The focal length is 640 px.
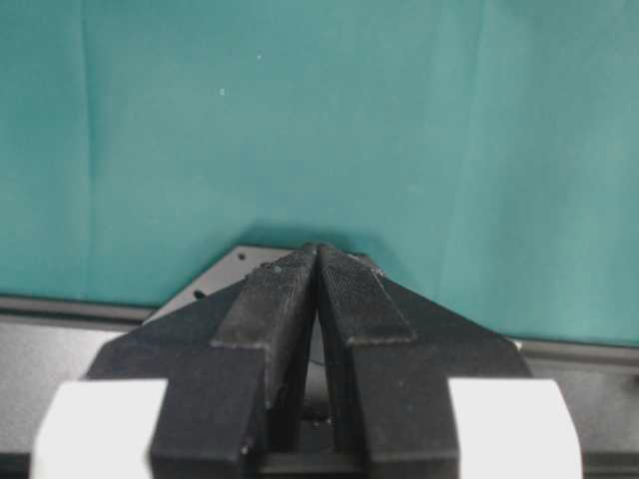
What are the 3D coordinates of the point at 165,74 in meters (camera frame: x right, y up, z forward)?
(-0.090, 0.102, 0.400)

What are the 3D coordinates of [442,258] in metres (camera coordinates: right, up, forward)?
(0.093, -0.016, 0.438)

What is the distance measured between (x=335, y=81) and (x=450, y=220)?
121mm

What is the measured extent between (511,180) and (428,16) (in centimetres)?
12.0

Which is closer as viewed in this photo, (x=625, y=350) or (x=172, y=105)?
(x=172, y=105)

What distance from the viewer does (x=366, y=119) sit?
41.0cm

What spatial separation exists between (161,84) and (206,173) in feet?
0.21

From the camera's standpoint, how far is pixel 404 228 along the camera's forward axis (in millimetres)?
431

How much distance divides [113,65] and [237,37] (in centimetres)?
8.0

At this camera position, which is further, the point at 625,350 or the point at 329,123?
the point at 625,350

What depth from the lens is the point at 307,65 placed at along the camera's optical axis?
40.0cm

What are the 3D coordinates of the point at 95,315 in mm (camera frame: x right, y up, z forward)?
(-148, -56, 442)

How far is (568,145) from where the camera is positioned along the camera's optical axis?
1.370ft

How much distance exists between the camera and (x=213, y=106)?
406mm

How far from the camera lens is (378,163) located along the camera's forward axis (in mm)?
418

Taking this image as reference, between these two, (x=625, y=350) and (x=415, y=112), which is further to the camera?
(x=625, y=350)

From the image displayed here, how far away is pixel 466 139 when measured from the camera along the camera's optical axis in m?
0.41

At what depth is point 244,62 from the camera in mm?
399

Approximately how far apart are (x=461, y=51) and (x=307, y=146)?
0.11m

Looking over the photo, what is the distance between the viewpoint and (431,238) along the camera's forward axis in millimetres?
434

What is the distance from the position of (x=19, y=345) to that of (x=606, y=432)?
439 mm
